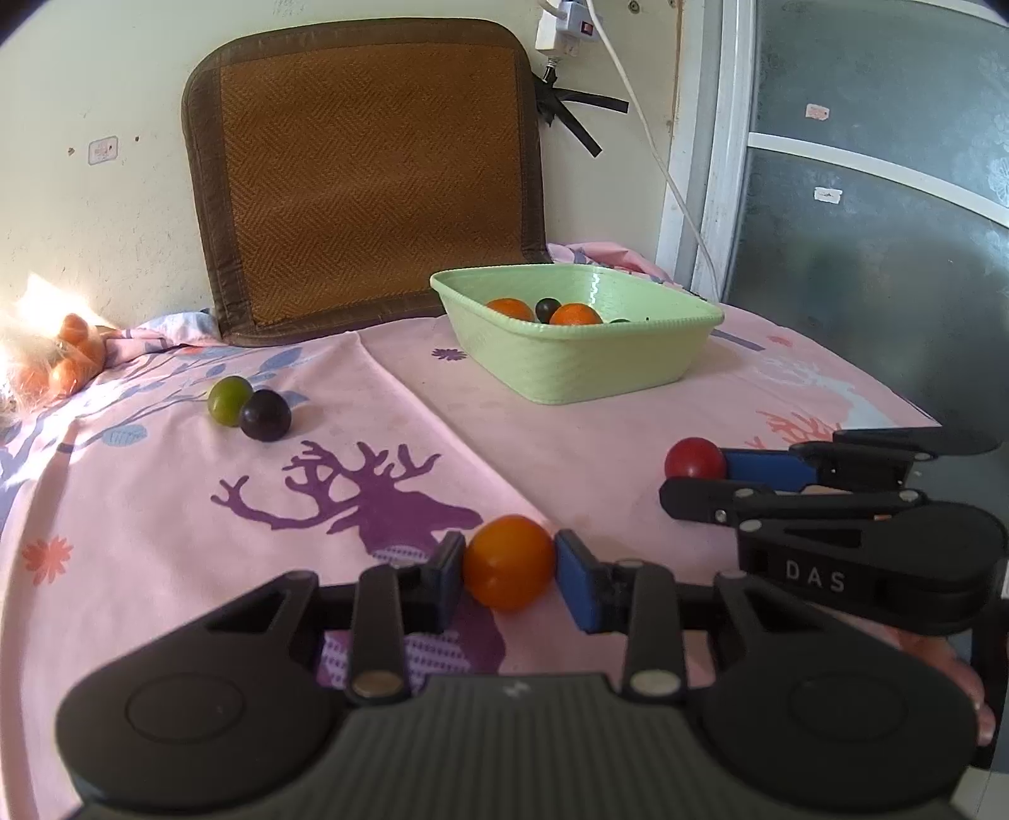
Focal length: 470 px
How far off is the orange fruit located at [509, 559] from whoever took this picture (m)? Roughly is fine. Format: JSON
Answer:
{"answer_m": 0.14}
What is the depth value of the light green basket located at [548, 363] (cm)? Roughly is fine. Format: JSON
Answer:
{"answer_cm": 25}
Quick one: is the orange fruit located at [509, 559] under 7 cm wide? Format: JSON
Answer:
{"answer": true}
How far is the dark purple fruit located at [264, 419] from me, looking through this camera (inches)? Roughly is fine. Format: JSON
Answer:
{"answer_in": 9}
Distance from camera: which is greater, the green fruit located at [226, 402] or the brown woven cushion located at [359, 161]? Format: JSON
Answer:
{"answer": "brown woven cushion"}
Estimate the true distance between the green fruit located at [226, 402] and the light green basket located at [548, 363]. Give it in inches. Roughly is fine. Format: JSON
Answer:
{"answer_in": 7}
